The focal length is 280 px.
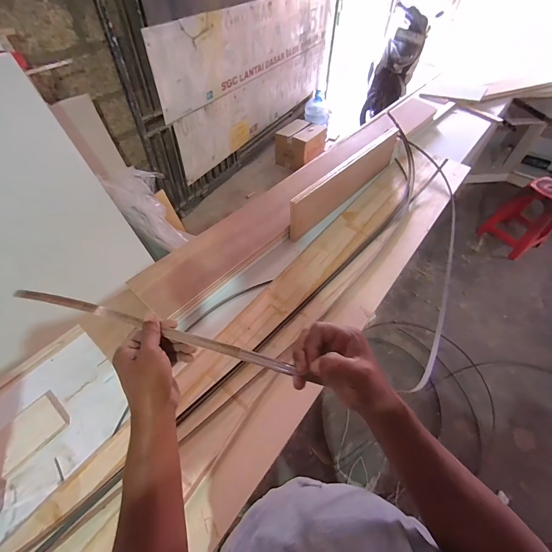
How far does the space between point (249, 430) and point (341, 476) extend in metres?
0.895

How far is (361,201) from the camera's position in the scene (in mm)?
1188

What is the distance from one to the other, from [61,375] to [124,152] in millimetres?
1689

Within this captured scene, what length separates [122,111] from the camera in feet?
5.941

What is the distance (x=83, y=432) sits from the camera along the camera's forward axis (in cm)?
67.4

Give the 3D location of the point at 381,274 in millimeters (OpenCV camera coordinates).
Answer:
(364, -6, 974)

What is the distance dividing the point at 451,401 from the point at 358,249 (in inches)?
41.79

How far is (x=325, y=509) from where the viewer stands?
1.120ft

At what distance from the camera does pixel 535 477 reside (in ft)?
4.217

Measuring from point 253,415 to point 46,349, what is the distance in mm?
637

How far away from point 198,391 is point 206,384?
0.083 feet

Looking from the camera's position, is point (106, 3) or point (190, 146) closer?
point (106, 3)

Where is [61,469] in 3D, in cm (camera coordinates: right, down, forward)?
(-46.8, 42.3, 61.5)

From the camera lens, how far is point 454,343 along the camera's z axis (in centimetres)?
168.0

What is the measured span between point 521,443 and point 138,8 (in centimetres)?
300.2

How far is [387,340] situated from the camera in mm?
1682

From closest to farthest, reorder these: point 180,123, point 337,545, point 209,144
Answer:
point 337,545 → point 180,123 → point 209,144

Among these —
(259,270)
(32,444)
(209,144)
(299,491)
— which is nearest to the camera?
(299,491)

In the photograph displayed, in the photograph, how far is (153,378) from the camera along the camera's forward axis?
330 mm

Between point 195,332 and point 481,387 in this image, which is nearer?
point 195,332

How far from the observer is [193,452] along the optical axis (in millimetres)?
628

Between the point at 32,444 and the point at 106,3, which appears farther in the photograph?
the point at 106,3

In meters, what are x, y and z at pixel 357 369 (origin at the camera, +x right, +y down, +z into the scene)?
(0.083, 0.095, 0.285)
